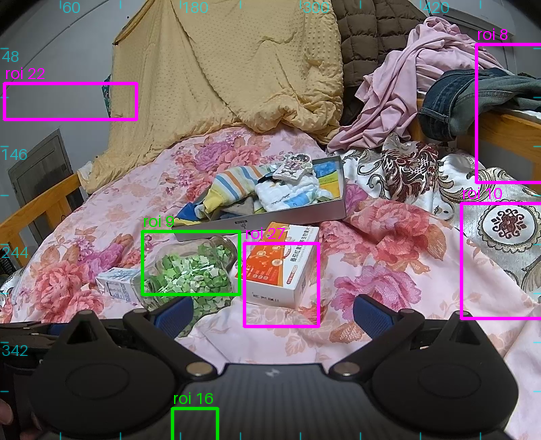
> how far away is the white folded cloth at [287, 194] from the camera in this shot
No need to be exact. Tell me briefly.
Around 46 centimeters.
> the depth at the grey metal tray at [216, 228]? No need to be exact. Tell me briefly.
Around 47 centimeters.
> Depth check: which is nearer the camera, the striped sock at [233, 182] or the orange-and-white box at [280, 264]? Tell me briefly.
The orange-and-white box is closer.
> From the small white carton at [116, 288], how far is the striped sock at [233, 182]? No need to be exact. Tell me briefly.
That's roughly 31 centimeters.
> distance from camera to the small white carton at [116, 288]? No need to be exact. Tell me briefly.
The depth is 35 centimeters.
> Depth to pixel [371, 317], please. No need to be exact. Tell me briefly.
10 centimeters.
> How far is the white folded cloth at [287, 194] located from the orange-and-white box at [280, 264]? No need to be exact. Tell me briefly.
The distance is about 19 centimeters.
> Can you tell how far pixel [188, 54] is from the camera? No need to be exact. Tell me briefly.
90 centimeters, roughly.
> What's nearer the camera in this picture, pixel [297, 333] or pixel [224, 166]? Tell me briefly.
Pixel [297, 333], it seems.
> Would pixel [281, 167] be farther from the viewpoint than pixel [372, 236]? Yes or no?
Yes.
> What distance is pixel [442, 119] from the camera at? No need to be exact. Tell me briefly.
Depth: 31 centimeters.
